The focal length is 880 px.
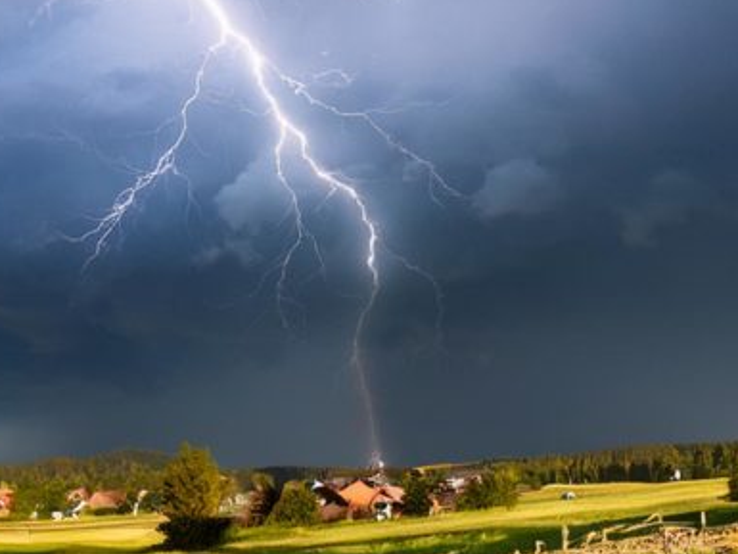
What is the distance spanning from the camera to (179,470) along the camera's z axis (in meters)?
69.8

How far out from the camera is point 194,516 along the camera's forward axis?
67.4 meters

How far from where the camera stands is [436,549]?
40609mm

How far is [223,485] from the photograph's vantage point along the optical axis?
71691mm

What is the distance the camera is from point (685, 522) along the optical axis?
41796 mm

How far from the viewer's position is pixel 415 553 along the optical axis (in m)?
38.6

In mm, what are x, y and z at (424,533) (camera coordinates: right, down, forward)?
(3791, 16579, 56816)

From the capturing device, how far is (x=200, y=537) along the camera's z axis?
67.2 m

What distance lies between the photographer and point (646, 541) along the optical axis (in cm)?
2491

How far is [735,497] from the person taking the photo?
56737 millimetres
